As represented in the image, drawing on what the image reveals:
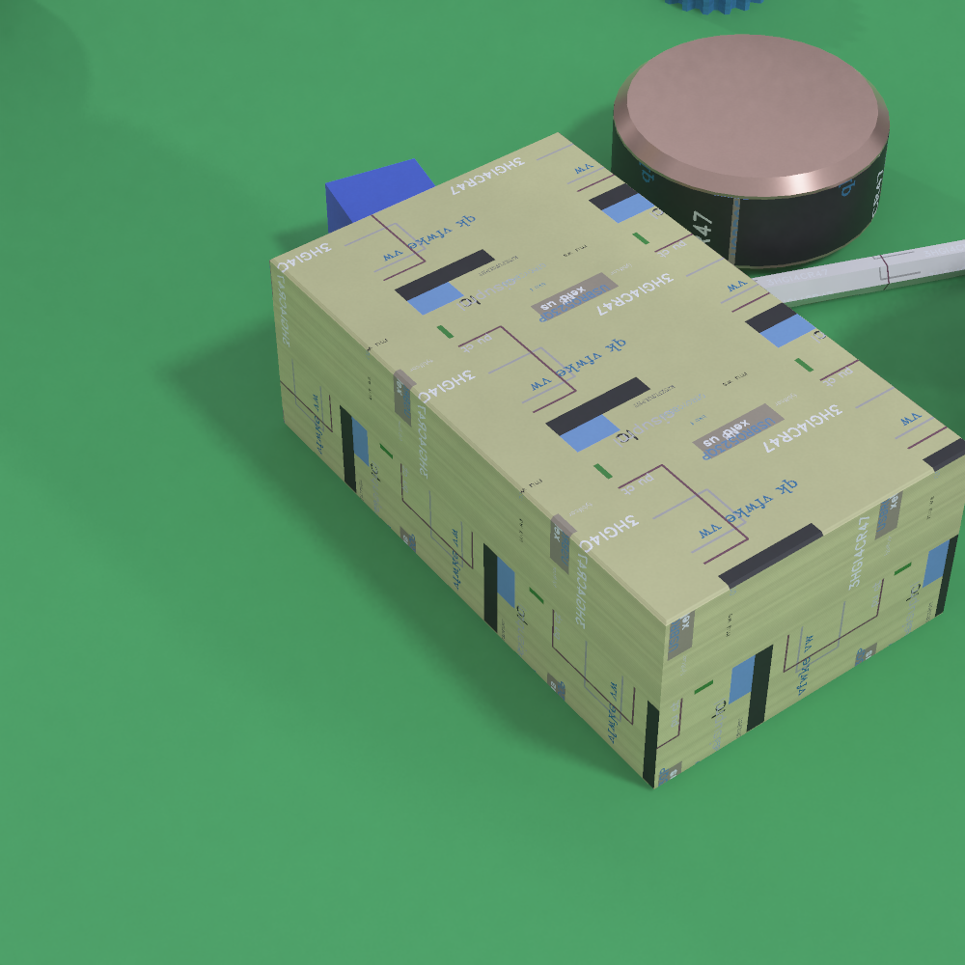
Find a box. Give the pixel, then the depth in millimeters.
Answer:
[618,449], 551 millimeters

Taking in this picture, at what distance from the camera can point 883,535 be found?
21.58 inches

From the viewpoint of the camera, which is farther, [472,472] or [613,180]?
[613,180]

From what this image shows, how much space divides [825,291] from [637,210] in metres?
0.086

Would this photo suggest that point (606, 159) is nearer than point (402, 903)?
No

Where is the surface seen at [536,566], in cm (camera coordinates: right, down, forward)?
(1.3, 2.0, 55.2)

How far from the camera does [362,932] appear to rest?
522 mm

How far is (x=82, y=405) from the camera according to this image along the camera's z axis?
653mm

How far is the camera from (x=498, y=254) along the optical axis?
606 mm

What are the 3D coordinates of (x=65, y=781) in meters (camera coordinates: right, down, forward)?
(-0.102, 0.073, 0.555)

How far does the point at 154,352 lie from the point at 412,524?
114 mm

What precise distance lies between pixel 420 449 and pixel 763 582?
101 millimetres

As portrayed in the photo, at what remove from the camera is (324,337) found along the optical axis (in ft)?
1.961

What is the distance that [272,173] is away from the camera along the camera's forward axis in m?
0.734

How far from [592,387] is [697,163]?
0.136 m

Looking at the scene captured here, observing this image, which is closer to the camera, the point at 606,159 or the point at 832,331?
the point at 832,331

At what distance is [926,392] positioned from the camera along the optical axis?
25.80 inches

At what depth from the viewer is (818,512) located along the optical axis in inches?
21.06
